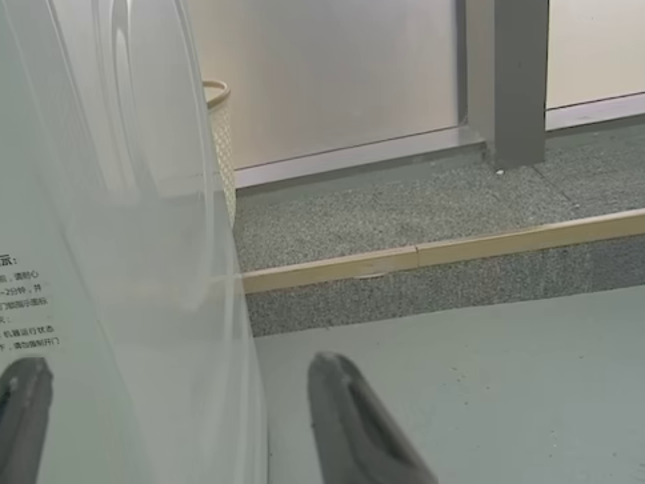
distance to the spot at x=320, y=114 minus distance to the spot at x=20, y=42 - 41 inches
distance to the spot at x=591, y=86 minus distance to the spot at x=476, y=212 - 8 inches
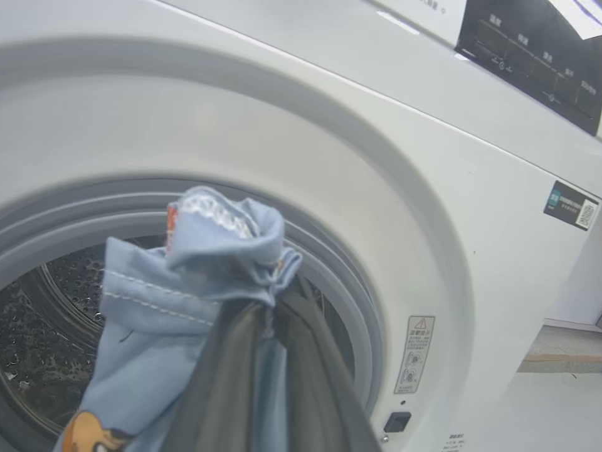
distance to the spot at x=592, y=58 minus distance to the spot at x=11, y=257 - 3 inches
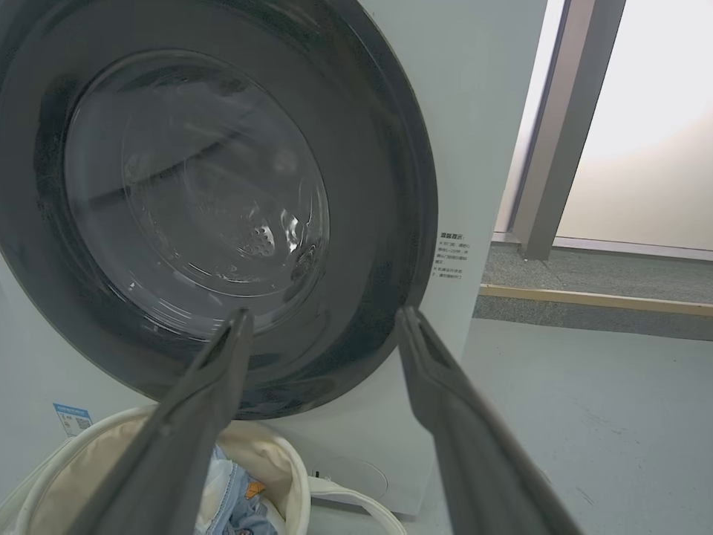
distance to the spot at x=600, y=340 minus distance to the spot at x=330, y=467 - 24 inches
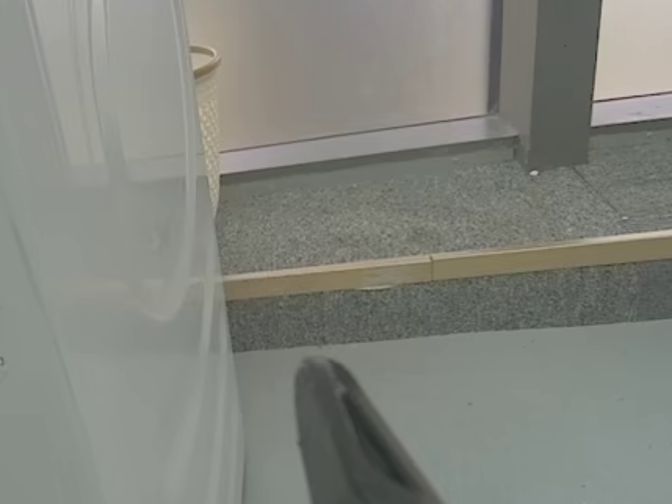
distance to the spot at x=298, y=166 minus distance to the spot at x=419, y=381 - 9 inches
